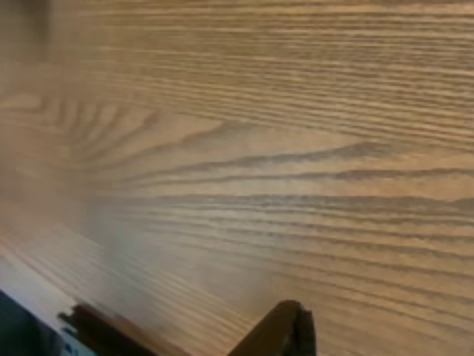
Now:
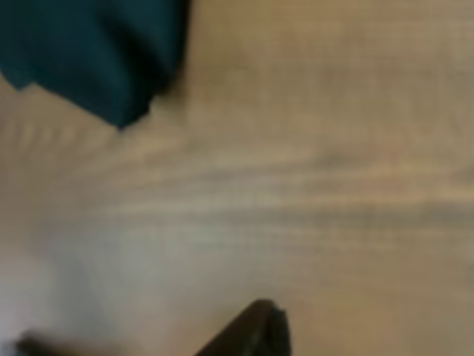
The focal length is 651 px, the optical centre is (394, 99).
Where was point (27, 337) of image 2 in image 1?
[77, 312]
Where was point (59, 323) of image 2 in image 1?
[106, 300]
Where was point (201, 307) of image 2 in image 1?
[240, 289]
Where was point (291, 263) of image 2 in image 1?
[326, 251]
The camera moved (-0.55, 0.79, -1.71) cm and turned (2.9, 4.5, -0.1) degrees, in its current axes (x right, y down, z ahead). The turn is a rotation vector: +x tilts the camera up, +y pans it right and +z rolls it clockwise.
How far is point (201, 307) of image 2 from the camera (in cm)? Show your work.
In image 1: (240, 289)
Lens distortion: small
Corrected for the turn = (240, 289) rotated by (-2.9, -4.5, 0.1) degrees = (181, 330)
Shift in y = 330 - 307 = 23 px
Pixels from centre = 330 - 99 = 231 px
Depth = (focal length · move down - pixels from centre · move ahead) / shift = (651 · 0.79 - 231 · (-1.71)) / 23 = (514.29 - (-395.01)) / 23 = 909.3 / 23 = 39.5 cm
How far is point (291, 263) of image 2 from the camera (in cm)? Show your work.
In image 1: (326, 251)
Lens distortion: small
Corrected for the turn = (326, 251) rotated by (-2.9, -4.5, 0.1) degrees = (272, 288)
Shift in y = 288 - 263 = 25 px
Pixels from centre = 288 - 99 = 189 px
Depth = (focal length · move down - pixels from centre · move ahead) / shift = (651 · 0.79 - 189 · (-1.71)) / 25 = (514.29 - (-323.19)) / 25 = 837.48 / 25 = 33.5 cm
